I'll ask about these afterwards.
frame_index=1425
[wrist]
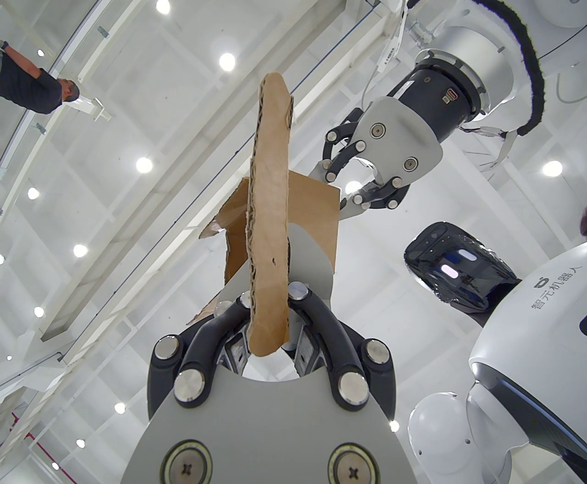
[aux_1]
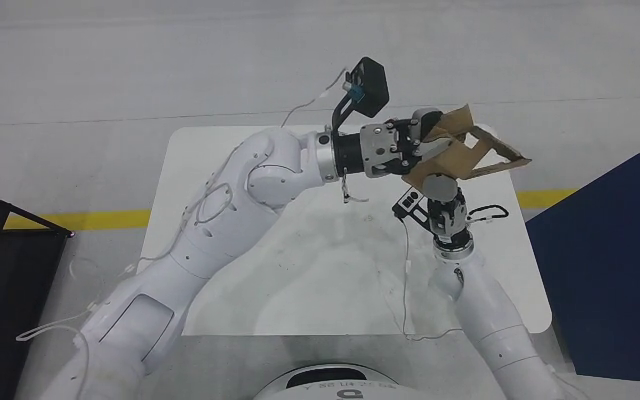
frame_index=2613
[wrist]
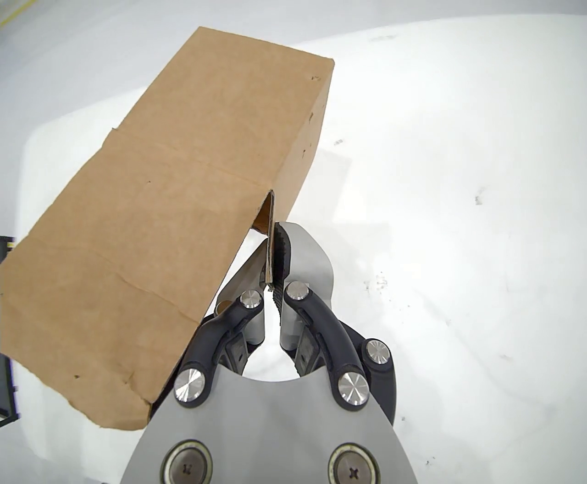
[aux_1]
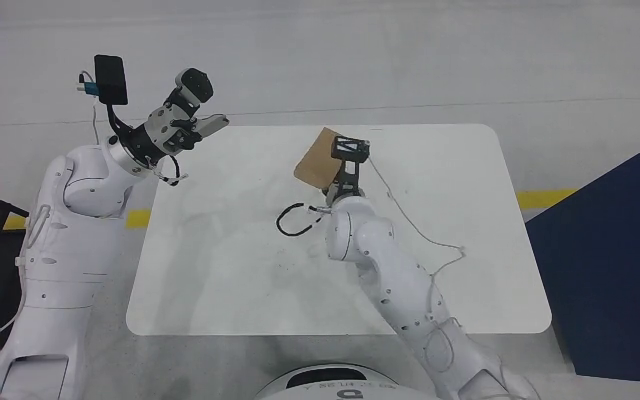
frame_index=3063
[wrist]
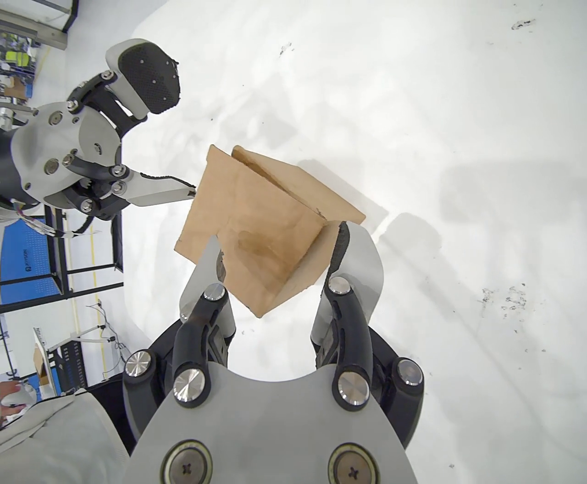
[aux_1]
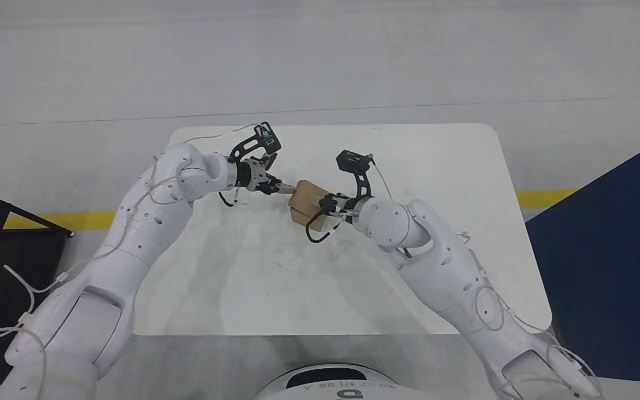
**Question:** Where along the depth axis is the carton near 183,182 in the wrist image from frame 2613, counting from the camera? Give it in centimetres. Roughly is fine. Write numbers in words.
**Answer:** Eight centimetres.

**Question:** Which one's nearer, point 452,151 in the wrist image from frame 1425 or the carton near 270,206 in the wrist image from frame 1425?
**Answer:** The carton near 270,206 in the wrist image from frame 1425.

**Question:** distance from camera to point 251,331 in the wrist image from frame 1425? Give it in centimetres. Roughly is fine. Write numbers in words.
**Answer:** Eight centimetres.

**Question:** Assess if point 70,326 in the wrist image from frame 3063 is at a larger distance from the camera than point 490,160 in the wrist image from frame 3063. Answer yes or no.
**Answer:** Yes.

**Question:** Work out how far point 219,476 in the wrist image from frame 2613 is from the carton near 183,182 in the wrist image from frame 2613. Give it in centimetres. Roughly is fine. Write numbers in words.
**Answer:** Eight centimetres.

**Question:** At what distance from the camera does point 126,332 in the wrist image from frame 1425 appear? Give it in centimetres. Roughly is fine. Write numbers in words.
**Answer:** Five hundred thirty-four centimetres.

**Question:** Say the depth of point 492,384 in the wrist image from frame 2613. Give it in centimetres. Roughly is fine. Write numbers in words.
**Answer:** Nineteen centimetres.

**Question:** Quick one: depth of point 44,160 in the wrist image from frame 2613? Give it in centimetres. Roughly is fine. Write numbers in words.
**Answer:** Thirty-five centimetres.

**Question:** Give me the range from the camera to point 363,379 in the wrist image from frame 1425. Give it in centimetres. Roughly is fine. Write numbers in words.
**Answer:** Seven centimetres.

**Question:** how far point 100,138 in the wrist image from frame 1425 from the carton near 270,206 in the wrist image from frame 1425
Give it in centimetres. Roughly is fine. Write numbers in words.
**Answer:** Five hundred nineteen centimetres.

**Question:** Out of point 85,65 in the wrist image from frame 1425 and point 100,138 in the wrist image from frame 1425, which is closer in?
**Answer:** Point 85,65 in the wrist image from frame 1425.

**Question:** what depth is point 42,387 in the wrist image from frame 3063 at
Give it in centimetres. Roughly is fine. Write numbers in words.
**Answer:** One hundred seventy-six centimetres.

